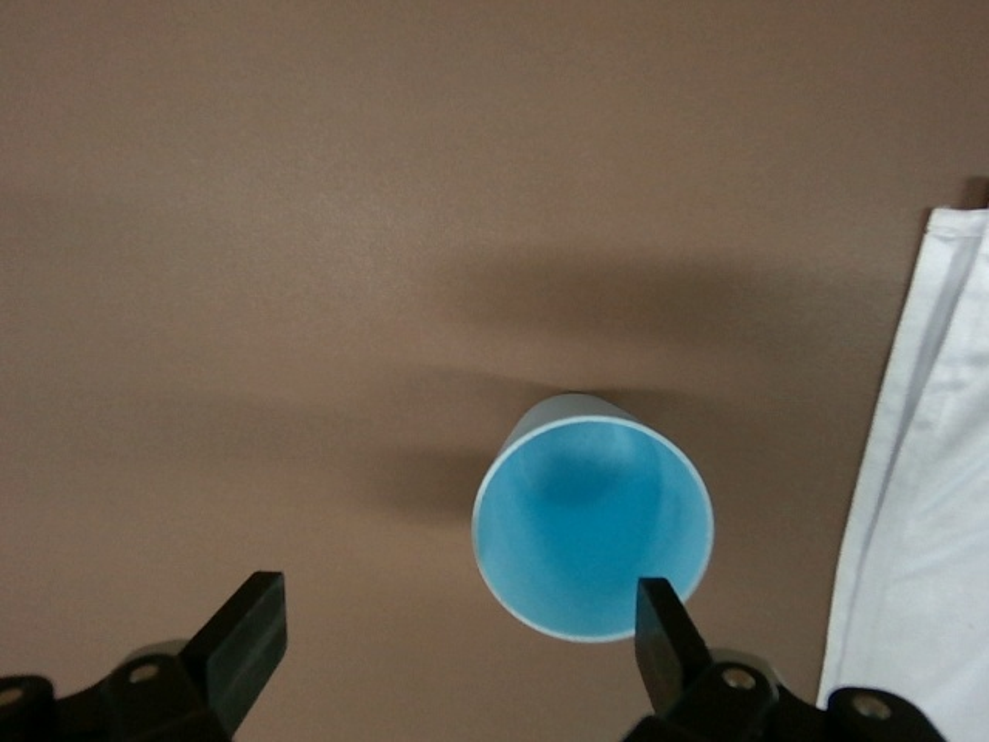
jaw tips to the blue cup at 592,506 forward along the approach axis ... 107 mm
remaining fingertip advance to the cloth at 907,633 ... 108 mm
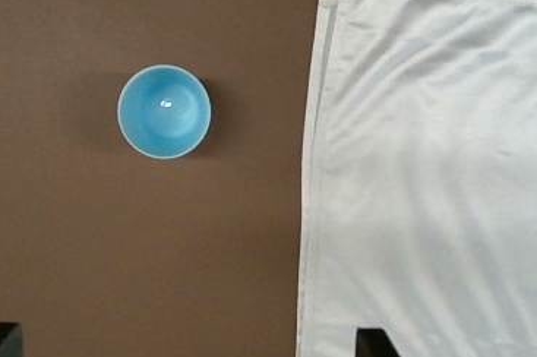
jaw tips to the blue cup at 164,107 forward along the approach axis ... 381 mm
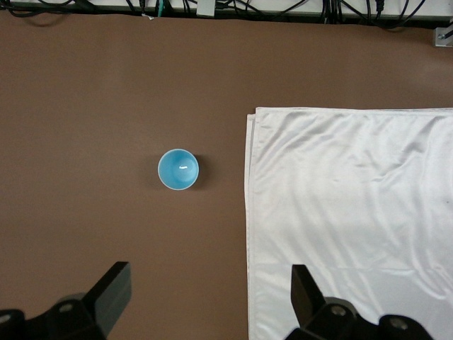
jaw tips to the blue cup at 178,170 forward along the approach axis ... 425 mm
